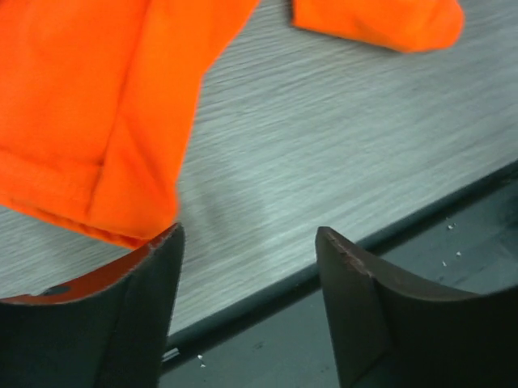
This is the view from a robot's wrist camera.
Input: Quick sanity check: is the orange cloth at column 101, row 76 closer than 0.2 meters to the end effector tips?
Output: yep
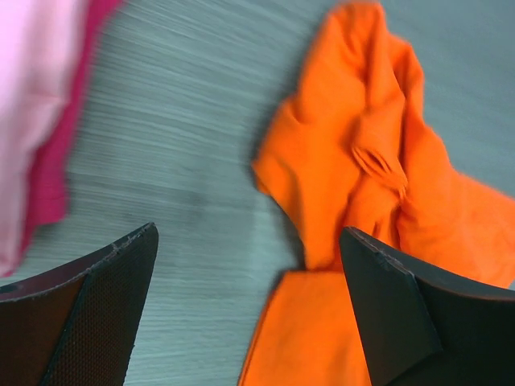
Input: Quick sanity check: is the orange cloth at column 351, row 156 closer than 0.3 meters to the end effector tips?
Output: yep
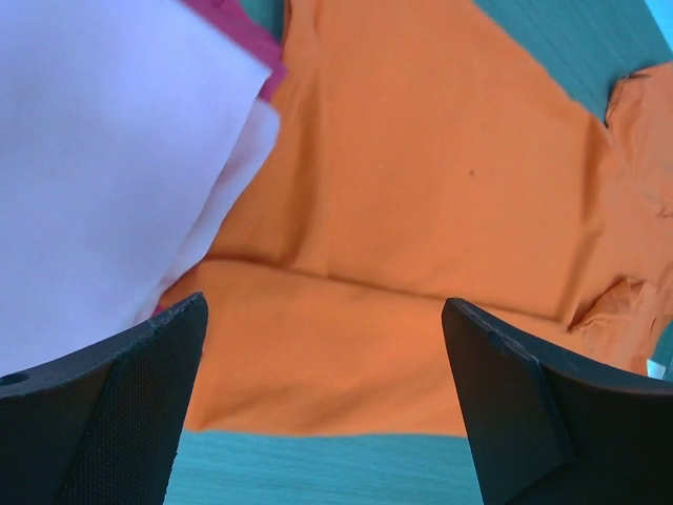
Input: Quick sanity check: is the orange cloth at column 433, row 173 closer than 0.1 meters to the end effector tips?
Output: nope
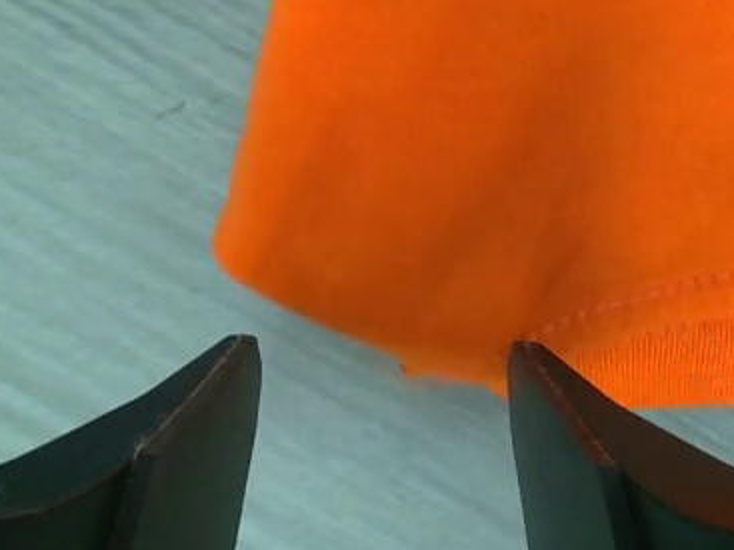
Input: Quick sanity check: is the orange cloth at column 645, row 77 closer than 0.09 meters to the end effector tips?
Output: yep
